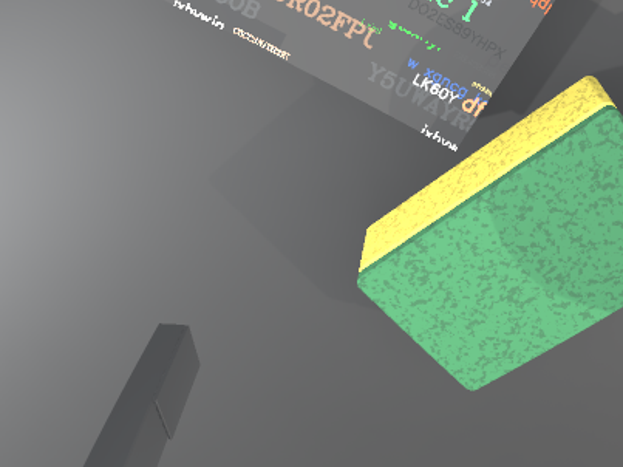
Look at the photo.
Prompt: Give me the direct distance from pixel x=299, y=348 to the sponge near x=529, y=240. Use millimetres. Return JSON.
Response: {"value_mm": 128}

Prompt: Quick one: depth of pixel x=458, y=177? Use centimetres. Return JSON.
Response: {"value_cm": 21.7}

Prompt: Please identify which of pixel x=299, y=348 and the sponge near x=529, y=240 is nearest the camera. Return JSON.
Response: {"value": "sponge near x=529, y=240"}

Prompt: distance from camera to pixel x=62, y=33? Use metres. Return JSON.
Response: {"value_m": 0.228}

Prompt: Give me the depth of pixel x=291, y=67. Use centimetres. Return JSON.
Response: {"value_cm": 22.0}

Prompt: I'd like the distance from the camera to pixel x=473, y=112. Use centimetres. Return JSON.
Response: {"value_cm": 19.9}

